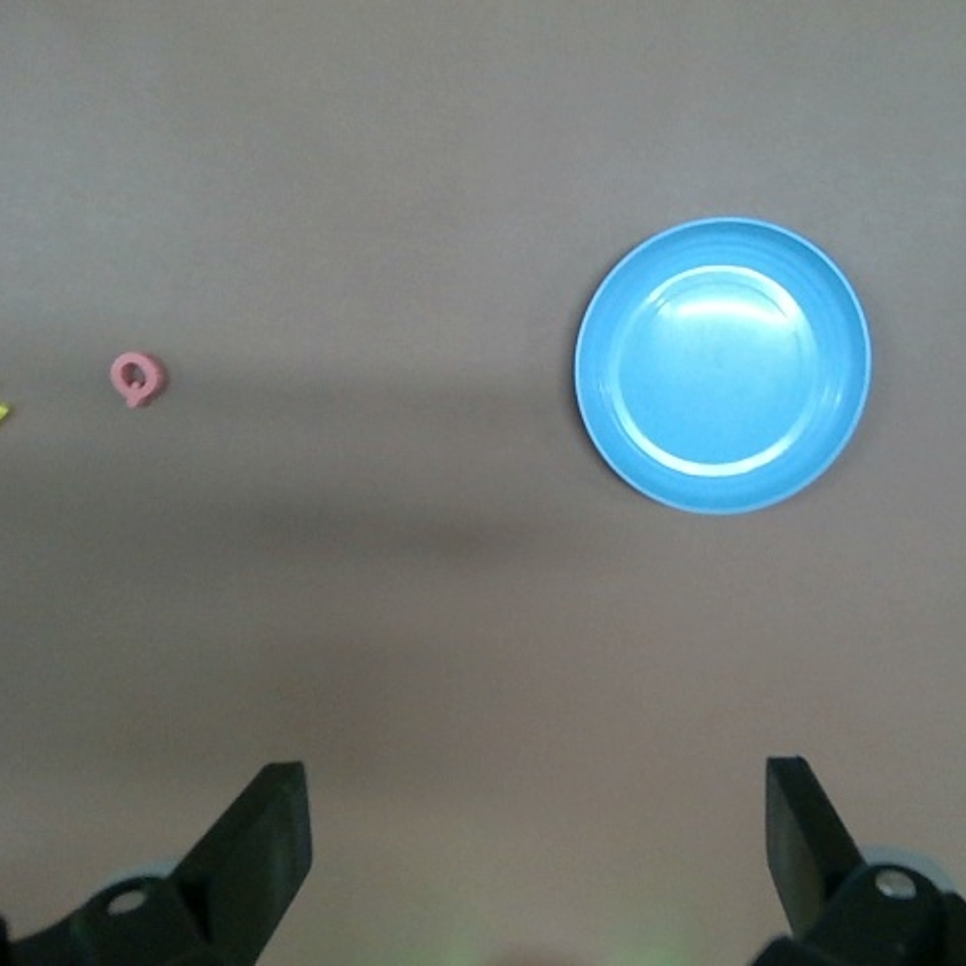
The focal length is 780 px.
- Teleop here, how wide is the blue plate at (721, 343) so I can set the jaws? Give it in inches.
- about 7.7 in
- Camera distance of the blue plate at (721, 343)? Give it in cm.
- about 53.3 cm
